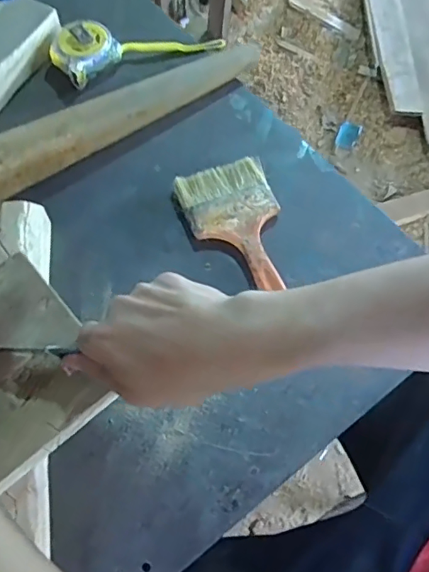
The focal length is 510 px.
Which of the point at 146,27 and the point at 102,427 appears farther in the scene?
the point at 146,27

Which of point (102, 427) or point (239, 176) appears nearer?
point (102, 427)

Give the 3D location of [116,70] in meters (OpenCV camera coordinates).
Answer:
(-0.114, -0.248, 0.597)

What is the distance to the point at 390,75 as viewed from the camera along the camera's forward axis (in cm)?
173.7

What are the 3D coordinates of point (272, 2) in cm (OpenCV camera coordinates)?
(20.1, -98.4, 182.4)

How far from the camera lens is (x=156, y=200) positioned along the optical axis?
1.718 ft

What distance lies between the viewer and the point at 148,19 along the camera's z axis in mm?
673

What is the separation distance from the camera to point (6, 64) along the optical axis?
551 mm

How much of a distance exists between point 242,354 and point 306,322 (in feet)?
0.136

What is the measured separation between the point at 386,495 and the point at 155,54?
0.540 m

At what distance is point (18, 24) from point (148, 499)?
51.3 cm

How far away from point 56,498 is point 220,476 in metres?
0.128

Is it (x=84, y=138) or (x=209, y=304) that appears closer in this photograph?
(x=209, y=304)

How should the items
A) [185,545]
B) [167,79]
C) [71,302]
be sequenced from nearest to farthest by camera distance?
[185,545], [71,302], [167,79]

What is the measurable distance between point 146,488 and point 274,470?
0.104m

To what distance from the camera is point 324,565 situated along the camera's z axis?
1.461 feet

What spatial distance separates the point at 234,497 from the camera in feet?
1.279

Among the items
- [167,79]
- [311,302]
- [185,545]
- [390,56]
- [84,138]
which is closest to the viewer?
[311,302]

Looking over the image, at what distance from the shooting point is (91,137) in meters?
0.519

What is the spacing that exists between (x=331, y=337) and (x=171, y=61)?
44.7cm

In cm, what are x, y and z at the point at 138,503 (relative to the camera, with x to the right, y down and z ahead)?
(-5.9, 17.0, 38.3)

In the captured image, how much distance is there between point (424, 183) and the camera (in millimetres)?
1549

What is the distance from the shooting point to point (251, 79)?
1.738 meters
